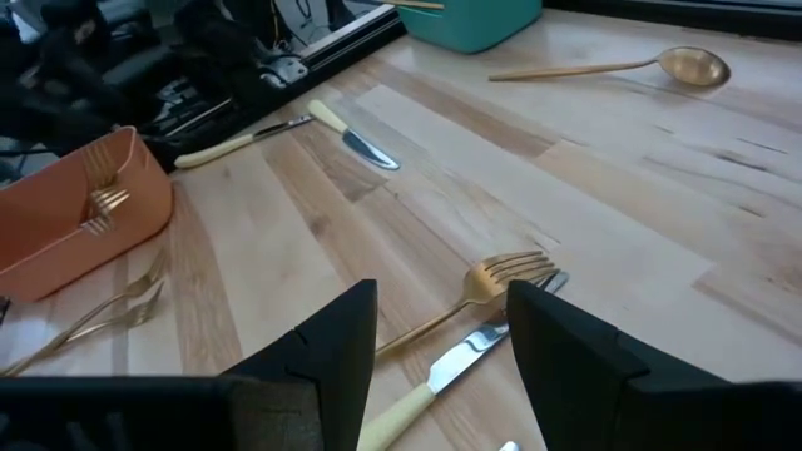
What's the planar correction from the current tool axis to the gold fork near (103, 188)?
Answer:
312 millimeters left, 48 millimeters down
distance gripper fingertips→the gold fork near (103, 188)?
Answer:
approx 426 millimeters
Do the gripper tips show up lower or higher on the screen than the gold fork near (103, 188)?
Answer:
lower
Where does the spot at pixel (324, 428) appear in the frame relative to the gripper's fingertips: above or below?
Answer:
below
